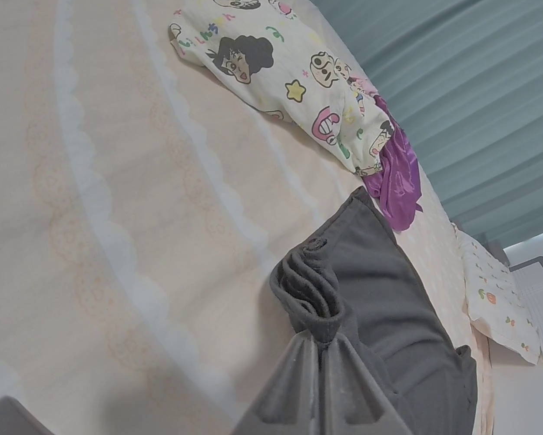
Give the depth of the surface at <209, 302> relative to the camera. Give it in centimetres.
11.8cm

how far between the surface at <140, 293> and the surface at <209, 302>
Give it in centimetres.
3.6cm

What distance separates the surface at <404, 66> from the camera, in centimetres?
113.3cm

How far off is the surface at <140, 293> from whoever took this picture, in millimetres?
99mm

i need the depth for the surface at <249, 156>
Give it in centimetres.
18.4cm

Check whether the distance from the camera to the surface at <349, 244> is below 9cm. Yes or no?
no

